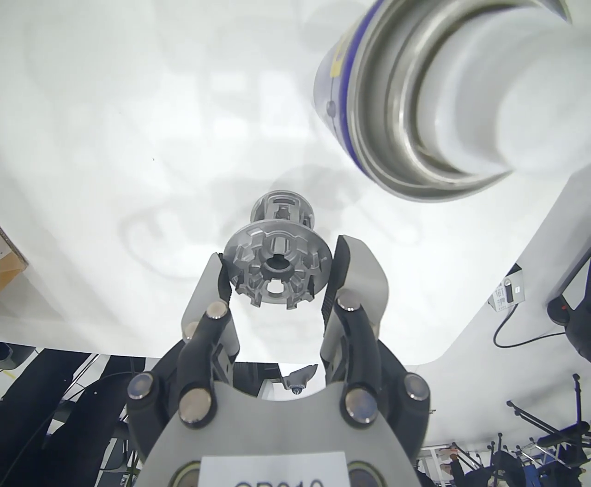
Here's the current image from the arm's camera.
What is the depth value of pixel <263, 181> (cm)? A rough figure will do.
15
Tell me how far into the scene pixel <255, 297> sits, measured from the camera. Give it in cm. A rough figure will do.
11
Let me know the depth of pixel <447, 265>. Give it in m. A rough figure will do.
0.18
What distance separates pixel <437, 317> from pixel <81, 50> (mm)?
337
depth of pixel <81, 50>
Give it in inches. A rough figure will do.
4
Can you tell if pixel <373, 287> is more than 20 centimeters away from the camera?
No
